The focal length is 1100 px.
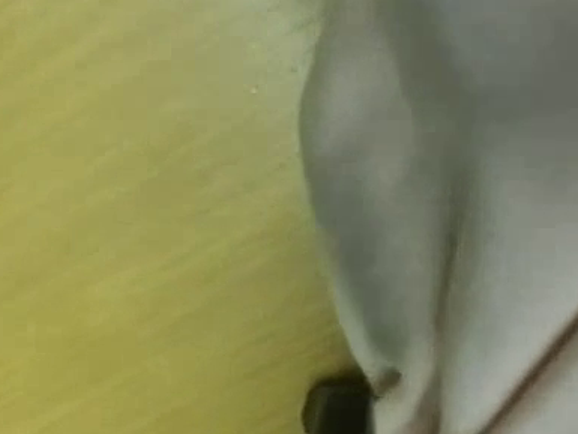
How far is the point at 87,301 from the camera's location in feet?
0.870

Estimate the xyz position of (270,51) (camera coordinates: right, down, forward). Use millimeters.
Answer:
(-3, -33, 228)

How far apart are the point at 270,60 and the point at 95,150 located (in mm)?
44

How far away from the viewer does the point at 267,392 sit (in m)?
0.271

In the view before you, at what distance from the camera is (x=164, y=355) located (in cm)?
27.0

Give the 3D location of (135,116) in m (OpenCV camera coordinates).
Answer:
(-0.030, -0.020, 0.240)

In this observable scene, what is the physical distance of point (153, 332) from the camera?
267 mm

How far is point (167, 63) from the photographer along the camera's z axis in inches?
9.18

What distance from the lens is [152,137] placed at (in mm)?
242

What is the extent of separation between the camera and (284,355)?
0.266 meters

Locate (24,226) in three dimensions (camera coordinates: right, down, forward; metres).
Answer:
(-0.057, 0.003, 0.257)

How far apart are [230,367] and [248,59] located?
0.257 feet

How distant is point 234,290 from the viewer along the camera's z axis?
25.8 centimetres

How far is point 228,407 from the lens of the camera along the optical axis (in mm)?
276
